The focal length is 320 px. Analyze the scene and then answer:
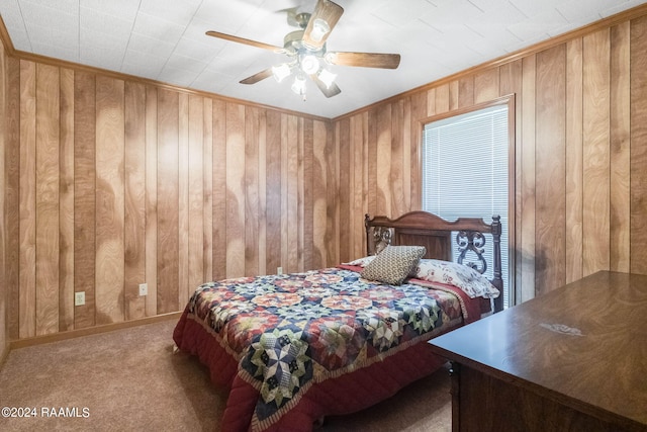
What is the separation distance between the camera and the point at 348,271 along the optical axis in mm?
3211

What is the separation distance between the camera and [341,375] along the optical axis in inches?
66.4

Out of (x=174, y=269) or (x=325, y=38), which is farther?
(x=174, y=269)

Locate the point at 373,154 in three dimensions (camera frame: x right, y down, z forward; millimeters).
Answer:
(625, -770, 4020)

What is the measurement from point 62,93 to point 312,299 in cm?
291

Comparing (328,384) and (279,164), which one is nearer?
(328,384)

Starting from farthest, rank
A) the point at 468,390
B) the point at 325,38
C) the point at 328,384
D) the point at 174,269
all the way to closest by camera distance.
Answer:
the point at 174,269 → the point at 325,38 → the point at 328,384 → the point at 468,390

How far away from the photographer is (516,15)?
220 cm

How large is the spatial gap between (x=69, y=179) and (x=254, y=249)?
6.40 ft

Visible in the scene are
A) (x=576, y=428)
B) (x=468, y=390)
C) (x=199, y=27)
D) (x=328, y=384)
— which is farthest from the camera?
(x=199, y=27)

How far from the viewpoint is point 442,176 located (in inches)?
132

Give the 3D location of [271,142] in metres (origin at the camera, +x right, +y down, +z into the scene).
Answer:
(-0.66, -0.94, 4.10)

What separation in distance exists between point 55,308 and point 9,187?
3.61 feet

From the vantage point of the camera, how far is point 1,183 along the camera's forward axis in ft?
8.07

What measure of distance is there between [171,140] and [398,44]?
2459mm

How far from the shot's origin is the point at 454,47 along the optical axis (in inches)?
103

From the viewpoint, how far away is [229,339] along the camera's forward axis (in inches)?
69.9

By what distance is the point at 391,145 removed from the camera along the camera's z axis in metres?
3.80

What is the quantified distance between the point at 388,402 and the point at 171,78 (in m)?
3.40

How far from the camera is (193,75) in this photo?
314 cm

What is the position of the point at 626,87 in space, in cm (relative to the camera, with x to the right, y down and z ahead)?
(205, -87, 218)

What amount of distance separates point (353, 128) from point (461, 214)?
1870mm
